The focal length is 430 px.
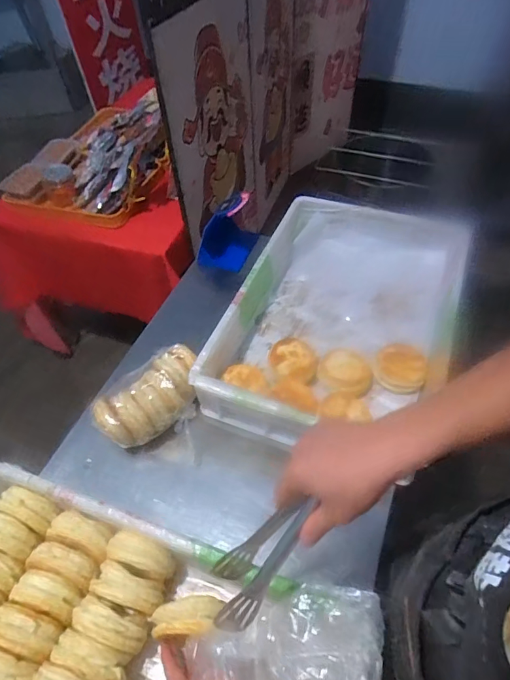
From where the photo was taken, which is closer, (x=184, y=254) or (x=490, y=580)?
(x=490, y=580)

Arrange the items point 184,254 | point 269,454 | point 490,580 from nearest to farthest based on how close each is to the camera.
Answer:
point 490,580 < point 269,454 < point 184,254

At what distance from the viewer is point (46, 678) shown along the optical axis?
0.524 m

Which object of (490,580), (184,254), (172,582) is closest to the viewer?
(490,580)

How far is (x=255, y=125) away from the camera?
1.713 meters

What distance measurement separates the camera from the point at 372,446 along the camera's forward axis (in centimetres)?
40.2

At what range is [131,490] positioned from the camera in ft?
2.571

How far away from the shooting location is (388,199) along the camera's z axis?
215.2 centimetres

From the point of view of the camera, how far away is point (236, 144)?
1506 mm

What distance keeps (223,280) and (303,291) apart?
262 millimetres

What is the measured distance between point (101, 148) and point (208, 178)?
40.9cm

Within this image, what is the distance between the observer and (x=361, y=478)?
40.0 centimetres

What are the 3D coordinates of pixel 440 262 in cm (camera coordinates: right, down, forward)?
(44.3, -18.5, 102.0)

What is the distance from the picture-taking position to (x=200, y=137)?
1.274 metres

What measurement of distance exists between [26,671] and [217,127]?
4.682 ft

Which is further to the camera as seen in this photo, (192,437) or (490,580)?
(192,437)

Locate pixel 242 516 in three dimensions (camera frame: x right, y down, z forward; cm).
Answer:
(-2.0, 29.8, 72.0)

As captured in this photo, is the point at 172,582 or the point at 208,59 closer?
the point at 172,582

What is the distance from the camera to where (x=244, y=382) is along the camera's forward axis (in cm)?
81.2

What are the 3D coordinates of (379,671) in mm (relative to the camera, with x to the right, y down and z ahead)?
(127, 337, 435)

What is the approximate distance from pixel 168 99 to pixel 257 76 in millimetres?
829

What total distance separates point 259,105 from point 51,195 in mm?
907

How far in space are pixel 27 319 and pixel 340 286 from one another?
1.426 meters
